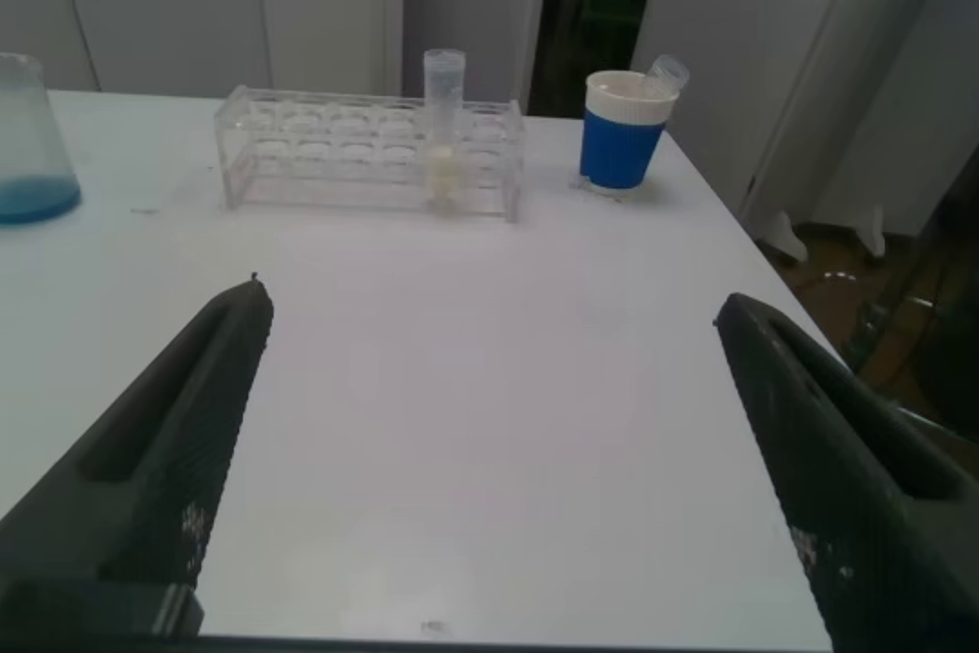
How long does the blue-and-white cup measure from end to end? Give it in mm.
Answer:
100 millimetres
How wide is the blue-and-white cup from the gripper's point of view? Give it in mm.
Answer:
64 millimetres
